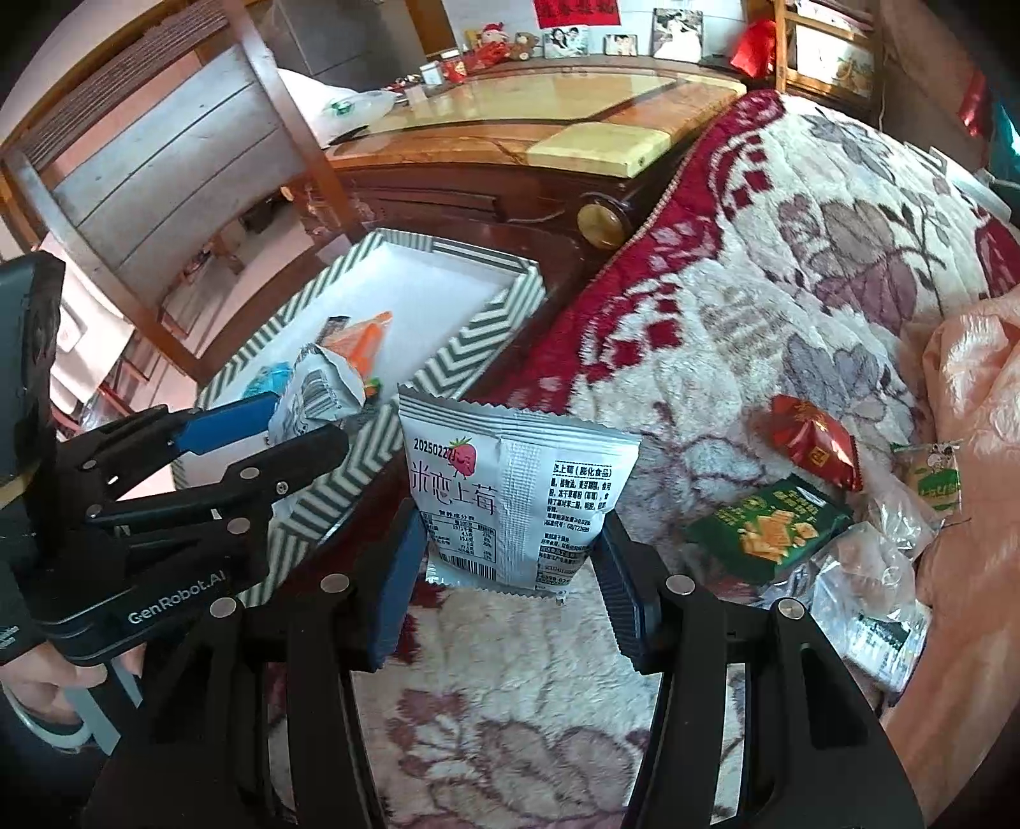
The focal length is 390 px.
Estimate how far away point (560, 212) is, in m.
0.571
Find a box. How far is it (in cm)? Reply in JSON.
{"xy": [484, 344], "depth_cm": 26.6}
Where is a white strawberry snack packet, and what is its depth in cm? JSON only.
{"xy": [514, 491], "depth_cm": 10.0}
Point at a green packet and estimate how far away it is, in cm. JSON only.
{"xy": [769, 521], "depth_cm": 15.3}
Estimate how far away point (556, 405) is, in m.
0.259
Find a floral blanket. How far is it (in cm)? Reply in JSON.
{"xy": [797, 266], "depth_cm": 28.8}
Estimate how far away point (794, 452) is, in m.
0.178
